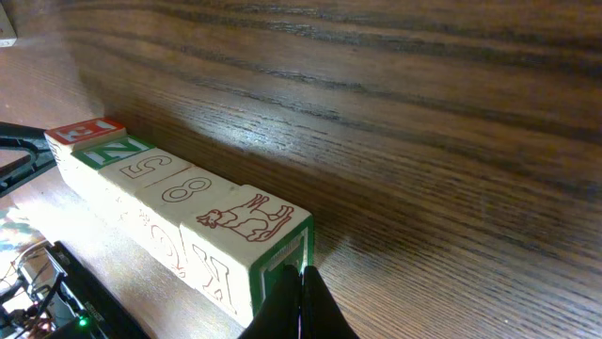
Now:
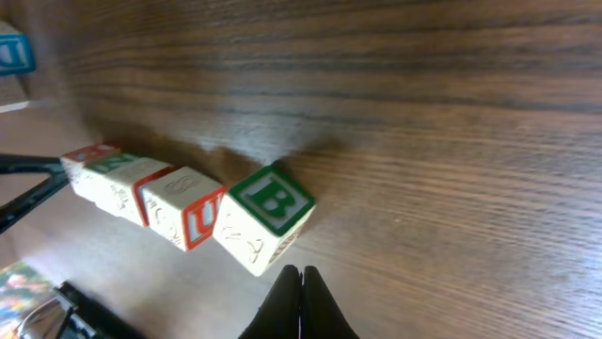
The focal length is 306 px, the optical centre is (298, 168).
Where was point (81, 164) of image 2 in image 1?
[70, 147]
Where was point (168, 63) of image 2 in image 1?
[218, 15]
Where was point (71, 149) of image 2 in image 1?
[66, 109]
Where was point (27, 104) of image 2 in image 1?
[14, 42]
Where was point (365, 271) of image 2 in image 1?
out of view
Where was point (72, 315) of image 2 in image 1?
[62, 282]
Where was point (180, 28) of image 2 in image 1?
out of view
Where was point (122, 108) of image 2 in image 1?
[134, 73]
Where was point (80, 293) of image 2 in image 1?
[72, 256]
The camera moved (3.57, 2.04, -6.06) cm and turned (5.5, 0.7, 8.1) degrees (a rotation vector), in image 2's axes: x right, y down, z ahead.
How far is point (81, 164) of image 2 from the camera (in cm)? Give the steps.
Same point in image 1: (70, 147)
Lens distortion: small
Without the rotation = (70, 147) rotated by (-5.5, -0.7, -8.1) degrees = (65, 209)
Shift in y = 209 − 164 = 45 px
Pixels from centre = 209 − 168 = 41 px
Depth = (focal length × move down − pixels from centre × move ahead) / shift = (306 × 2.04 − 41 × (-6.06)) / 45 = (624.24 − (-248.46)) / 45 = 872.7 / 45 = 19.4 cm
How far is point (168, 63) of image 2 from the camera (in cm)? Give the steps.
Same point in image 1: (218, 15)
Lens distortion: small
Without the rotation = (218, 15) rotated by (-5.5, -0.7, -8.1) degrees = (199, 62)
Shift in x = 199 − 168 = 31 px
Pixels from centre = 199 − 298 = -99 px
Depth = (focal length × move right − pixels from centre × move ahead) / shift = (306 × 3.57 − (-99) × (-6.06)) / 31 = (1092.42 − 599.94) / 31 = 492.48 / 31 = 15.9 cm
